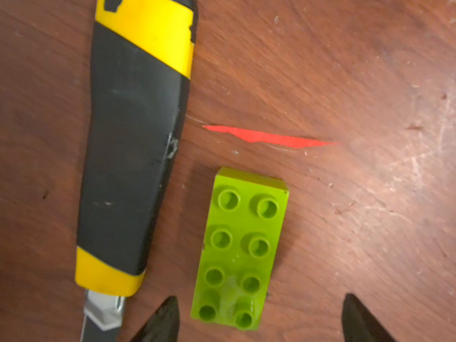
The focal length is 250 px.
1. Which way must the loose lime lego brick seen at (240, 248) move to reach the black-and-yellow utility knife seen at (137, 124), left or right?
Left.
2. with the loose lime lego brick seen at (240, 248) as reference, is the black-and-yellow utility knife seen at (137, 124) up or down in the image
Up.
